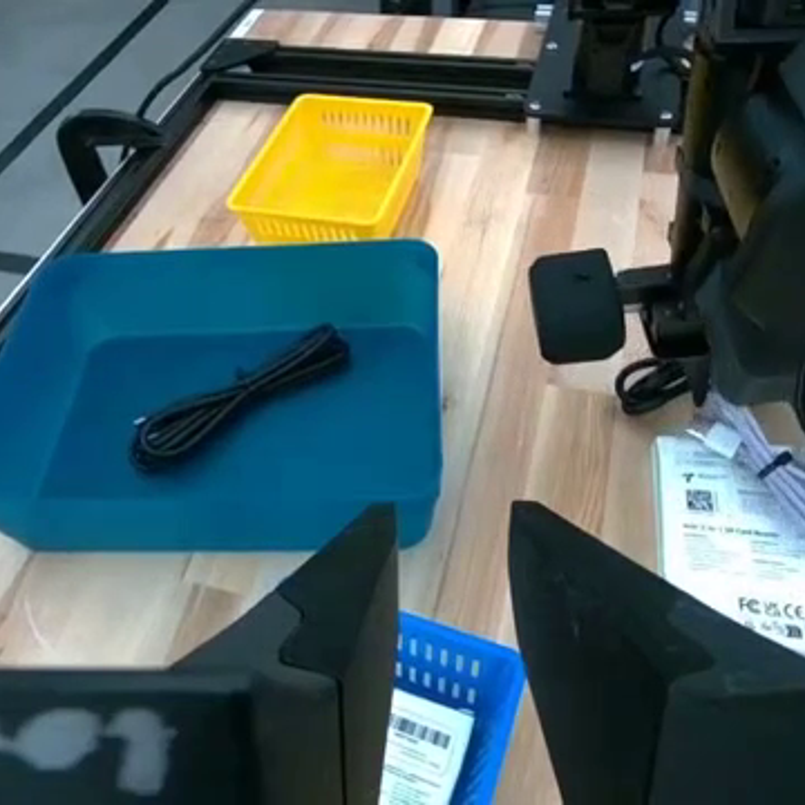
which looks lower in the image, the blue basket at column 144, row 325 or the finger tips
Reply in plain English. The finger tips are lower in the image.
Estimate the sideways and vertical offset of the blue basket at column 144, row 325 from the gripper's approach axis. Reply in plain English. The in-plane displacement from the gripper axis to the blue basket at column 144, row 325 amounts to 185 millimetres to the left and 60 millimetres down.
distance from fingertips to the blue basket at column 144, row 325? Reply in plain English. The separation between the fingertips and the blue basket at column 144, row 325 measures 438 millimetres.
